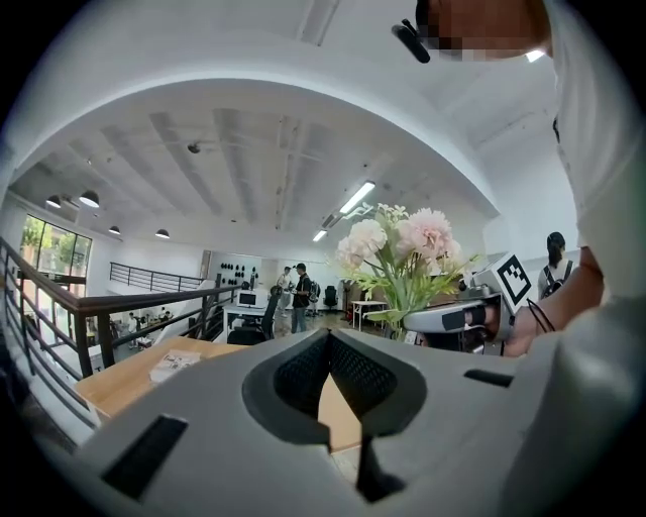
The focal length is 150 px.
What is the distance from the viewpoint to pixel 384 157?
2250 millimetres

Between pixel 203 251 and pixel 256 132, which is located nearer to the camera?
pixel 256 132

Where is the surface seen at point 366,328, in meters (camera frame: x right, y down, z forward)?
(1.152, 1.969, 3.877)

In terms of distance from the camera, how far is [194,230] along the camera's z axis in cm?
509.6

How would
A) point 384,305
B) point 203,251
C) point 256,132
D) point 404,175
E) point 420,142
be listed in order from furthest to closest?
point 203,251 → point 384,305 → point 404,175 → point 256,132 → point 420,142

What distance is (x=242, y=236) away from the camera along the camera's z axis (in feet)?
19.727

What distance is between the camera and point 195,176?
3053 mm

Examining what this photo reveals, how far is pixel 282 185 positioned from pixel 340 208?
1.505 meters

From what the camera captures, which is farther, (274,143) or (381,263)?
(274,143)

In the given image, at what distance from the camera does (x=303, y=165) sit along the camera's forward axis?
9.222 ft

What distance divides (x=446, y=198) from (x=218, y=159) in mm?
4816

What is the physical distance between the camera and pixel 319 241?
6600mm

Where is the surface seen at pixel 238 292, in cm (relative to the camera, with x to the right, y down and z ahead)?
(-134.2, 55.1, 216.0)

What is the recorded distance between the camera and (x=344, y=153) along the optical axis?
96.19 inches

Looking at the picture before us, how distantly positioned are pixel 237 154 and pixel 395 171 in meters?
3.131

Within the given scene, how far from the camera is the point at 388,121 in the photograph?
714mm

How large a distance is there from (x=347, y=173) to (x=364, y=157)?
0.550 m

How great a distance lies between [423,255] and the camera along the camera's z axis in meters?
0.163

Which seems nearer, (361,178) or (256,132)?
(256,132)

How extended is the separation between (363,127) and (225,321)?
2681 mm

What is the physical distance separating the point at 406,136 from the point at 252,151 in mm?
2886

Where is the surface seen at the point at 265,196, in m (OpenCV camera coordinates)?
(-1.702, -1.757, 4.074)

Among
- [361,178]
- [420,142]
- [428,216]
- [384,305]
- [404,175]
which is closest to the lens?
[428,216]
